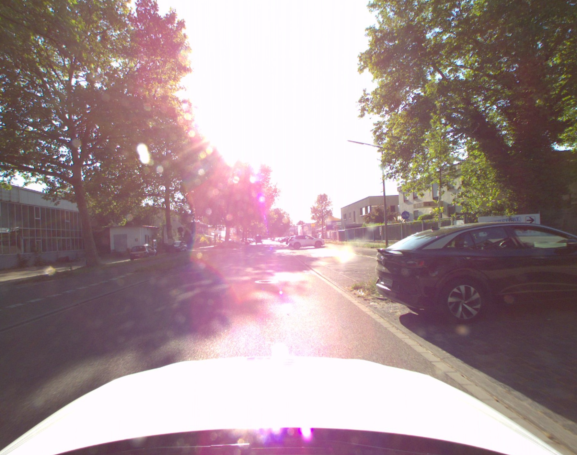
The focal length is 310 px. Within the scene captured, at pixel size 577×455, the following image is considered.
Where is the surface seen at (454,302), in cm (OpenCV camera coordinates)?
(271, 123, 536)

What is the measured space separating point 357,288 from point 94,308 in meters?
7.09

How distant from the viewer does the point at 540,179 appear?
2142 cm

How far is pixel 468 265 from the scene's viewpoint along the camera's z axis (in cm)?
540

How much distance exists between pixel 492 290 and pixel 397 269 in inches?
59.1

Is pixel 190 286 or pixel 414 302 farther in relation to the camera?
pixel 190 286

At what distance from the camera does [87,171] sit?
22.0m

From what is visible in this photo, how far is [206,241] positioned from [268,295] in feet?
222

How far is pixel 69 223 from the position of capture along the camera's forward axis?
1466 inches

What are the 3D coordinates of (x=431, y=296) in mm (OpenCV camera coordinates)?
(2339, 1129, 5334)

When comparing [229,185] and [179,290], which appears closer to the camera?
[179,290]

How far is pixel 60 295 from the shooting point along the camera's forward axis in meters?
9.47

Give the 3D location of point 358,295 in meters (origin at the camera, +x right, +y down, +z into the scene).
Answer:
(1.75, 1.72, 8.13)

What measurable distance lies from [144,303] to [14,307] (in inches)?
139

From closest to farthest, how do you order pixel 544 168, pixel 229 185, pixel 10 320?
pixel 10 320
pixel 544 168
pixel 229 185

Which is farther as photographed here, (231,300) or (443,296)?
(231,300)

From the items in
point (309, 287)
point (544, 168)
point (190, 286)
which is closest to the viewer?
point (309, 287)

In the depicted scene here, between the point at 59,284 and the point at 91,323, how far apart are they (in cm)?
748

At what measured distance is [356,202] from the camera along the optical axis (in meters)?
64.5

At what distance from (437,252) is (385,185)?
69.2 ft

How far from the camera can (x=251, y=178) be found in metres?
55.4

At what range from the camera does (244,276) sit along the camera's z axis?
12.9 meters

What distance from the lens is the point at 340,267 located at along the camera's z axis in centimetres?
1524
